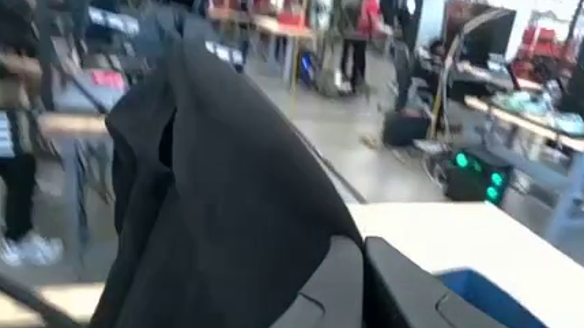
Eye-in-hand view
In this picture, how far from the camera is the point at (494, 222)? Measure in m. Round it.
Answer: 1.55 m from the camera.
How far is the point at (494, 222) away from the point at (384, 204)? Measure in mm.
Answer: Looks like 407 mm.
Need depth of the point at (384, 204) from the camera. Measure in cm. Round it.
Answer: The depth is 155 cm.
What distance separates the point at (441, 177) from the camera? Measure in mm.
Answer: 4014 mm.
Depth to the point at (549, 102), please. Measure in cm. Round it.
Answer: I'd estimate 375 cm.
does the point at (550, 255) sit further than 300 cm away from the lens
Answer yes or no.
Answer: no
